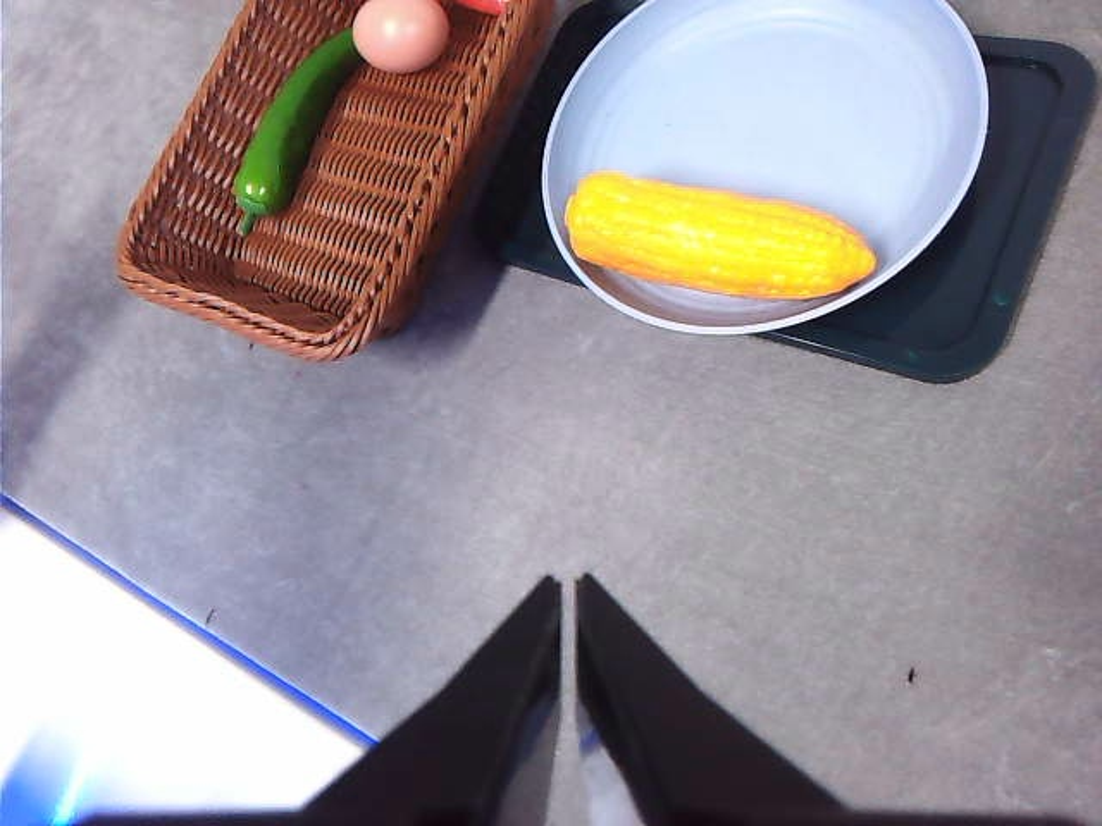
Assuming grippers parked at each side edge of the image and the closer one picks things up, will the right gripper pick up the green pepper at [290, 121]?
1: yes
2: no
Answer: 2
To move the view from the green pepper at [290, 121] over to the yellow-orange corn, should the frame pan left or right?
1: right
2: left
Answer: 1
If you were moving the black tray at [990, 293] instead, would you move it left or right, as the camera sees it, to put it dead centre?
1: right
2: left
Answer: 2
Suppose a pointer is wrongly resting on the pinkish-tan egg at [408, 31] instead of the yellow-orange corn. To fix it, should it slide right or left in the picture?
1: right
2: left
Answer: 1
